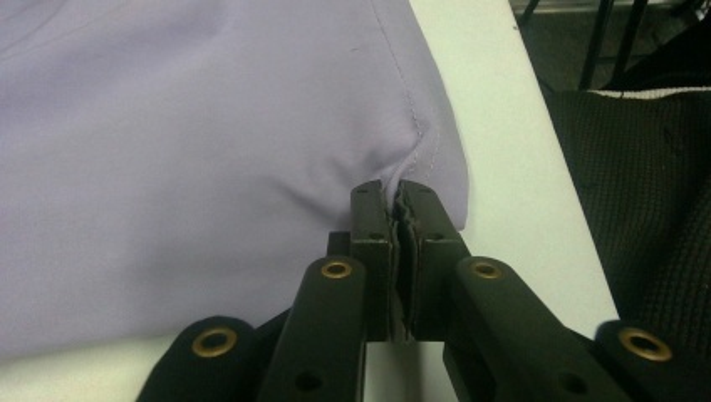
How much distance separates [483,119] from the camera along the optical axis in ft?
0.429

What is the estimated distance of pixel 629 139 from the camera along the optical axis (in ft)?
0.566

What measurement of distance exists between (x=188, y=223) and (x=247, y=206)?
0.059 feet

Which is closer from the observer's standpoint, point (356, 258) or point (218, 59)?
point (356, 258)

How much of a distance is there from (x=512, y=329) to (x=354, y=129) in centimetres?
8.6

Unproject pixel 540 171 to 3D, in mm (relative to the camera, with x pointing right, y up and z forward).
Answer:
(61, 10, 120)

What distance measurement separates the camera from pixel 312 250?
106mm

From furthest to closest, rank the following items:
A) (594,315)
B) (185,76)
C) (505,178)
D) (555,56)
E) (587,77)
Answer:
(555,56)
(587,77)
(185,76)
(505,178)
(594,315)

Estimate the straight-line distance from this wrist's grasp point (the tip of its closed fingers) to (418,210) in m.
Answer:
0.027

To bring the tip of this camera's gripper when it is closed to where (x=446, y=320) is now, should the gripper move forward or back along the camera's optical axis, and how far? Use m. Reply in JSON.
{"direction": "back", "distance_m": 0.036}

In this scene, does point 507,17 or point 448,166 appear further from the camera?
point 507,17

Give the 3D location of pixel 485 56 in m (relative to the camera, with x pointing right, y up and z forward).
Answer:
(0.051, 0.058, 0.144)

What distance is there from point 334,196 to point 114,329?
0.070 meters

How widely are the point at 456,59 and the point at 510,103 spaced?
29 mm

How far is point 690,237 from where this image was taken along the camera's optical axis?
132 millimetres

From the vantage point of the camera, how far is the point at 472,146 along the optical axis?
0.123 m

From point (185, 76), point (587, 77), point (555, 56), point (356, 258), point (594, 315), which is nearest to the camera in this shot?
point (356, 258)

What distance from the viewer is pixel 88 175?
120mm

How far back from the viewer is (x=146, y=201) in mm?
114

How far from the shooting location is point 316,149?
12.3cm

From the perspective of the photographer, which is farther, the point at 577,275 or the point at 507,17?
the point at 507,17

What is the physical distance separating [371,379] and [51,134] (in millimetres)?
137

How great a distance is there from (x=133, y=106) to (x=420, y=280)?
0.126m

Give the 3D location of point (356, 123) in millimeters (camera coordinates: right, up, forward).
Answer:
(0, 27, 126)

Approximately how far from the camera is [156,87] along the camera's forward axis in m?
0.142

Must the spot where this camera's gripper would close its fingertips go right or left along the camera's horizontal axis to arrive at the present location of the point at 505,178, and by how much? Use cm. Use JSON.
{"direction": "right", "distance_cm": 4.0}

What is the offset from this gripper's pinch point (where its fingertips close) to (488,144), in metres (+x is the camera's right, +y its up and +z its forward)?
(0.037, 0.027, 0.013)
